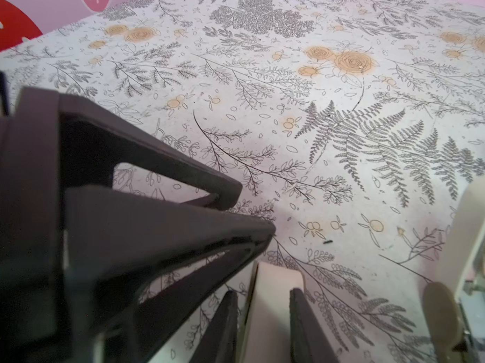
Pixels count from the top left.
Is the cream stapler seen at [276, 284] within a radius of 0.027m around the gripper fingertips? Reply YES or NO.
YES
